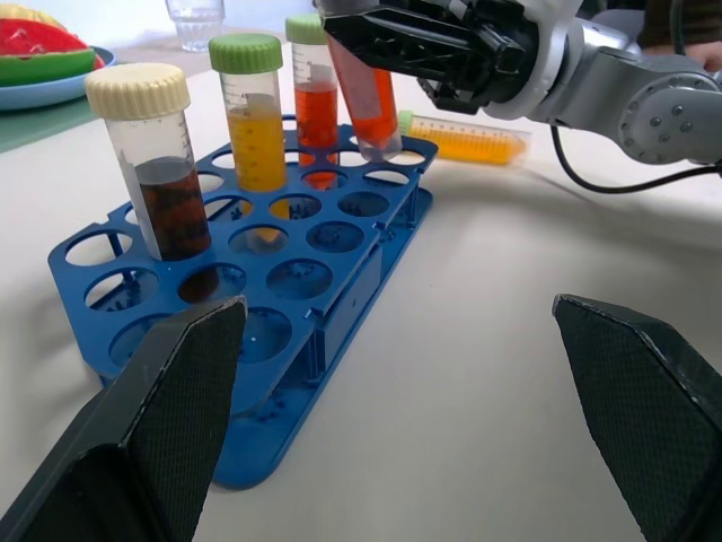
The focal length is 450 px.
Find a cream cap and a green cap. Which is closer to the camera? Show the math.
Cream cap: pixel (126, 90), depth ~ 15.6 cm
Green cap: pixel (237, 53), depth ~ 20.7 cm
Depths: 15.6 < 20.7
Closer: cream cap
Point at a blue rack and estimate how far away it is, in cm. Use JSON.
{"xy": [311, 285], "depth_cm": 19.4}
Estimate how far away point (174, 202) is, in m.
0.183
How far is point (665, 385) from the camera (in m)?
0.066
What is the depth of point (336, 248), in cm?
21.8
